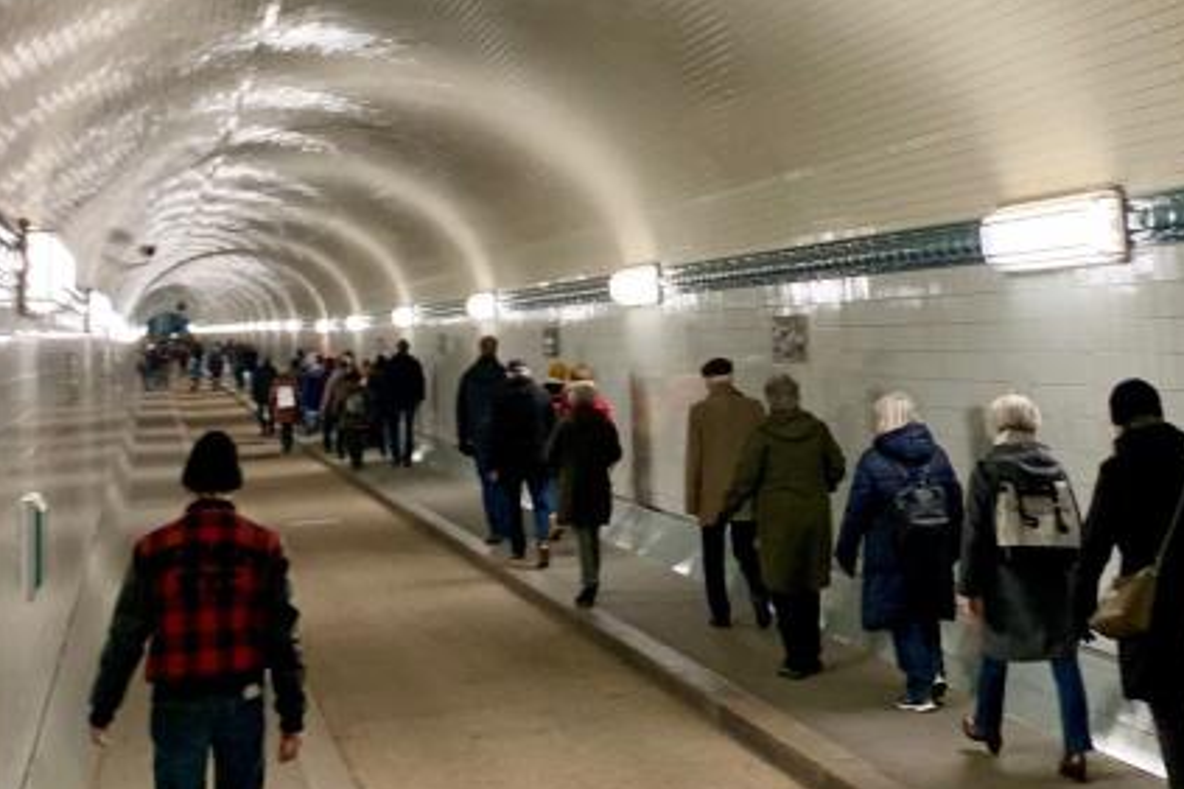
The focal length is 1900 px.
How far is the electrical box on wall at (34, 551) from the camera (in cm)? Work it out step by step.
Edge pixels: (33, 492), (36, 595)
Physical span ≈ 37.5 cm
Span in the image = sqrt((36 - 33)^2 + (595 - 492)^2) = 103 px
Distance = focal length * physical span / span in the image = 1900 * 37.5 / 103 = 691.7 cm
